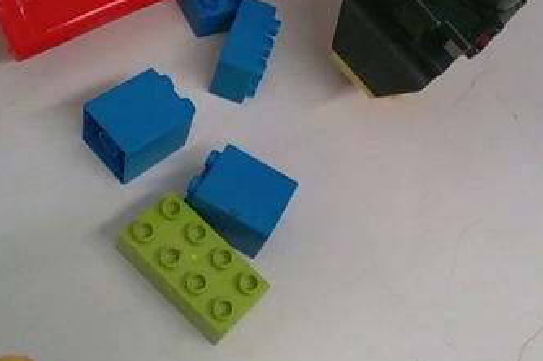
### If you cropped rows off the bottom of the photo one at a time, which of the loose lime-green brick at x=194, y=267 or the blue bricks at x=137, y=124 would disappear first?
The loose lime-green brick

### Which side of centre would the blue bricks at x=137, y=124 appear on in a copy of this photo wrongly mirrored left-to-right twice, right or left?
Left

